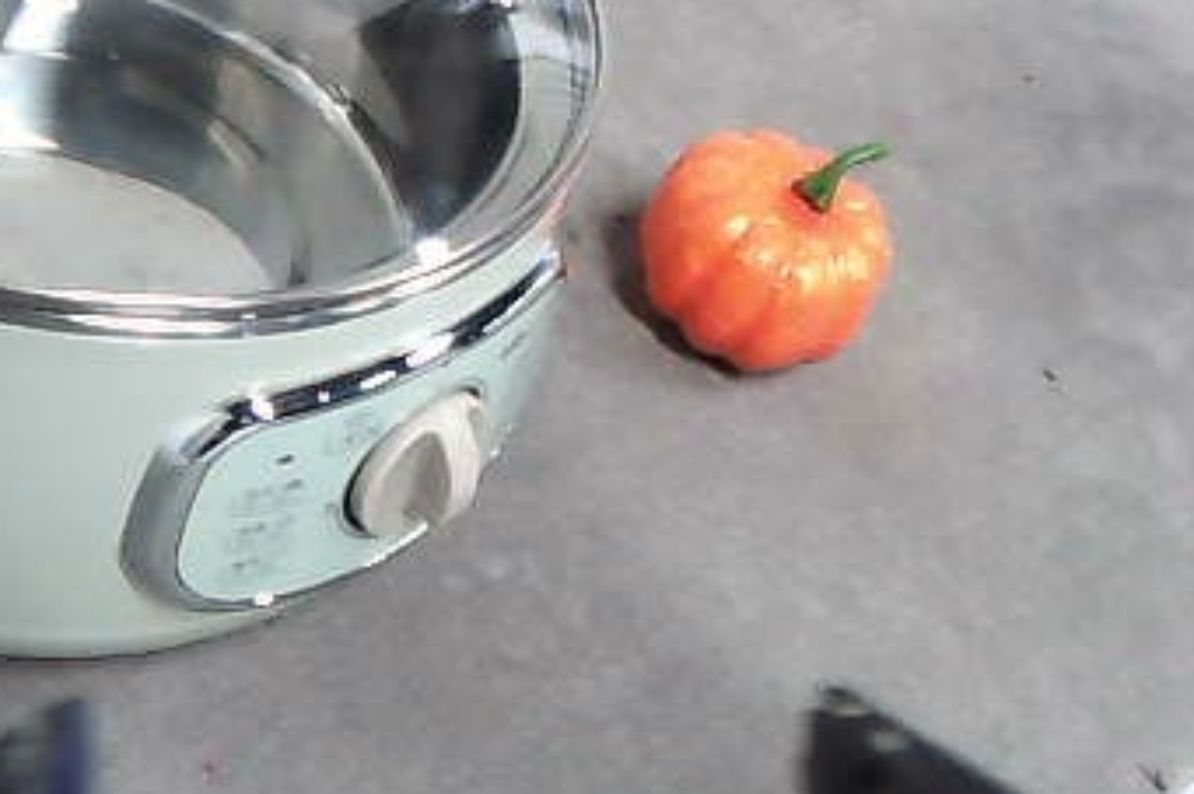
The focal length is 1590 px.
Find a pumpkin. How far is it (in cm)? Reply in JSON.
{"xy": [765, 246], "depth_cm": 49.8}
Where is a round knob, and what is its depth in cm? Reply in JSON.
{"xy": [414, 477], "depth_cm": 34.6}
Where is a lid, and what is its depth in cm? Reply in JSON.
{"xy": [159, 19], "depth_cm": 46.0}
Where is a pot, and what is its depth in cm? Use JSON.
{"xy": [33, 82], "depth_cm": 47.1}
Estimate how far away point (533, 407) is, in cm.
48.9
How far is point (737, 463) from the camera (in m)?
0.499
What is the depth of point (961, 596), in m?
0.489
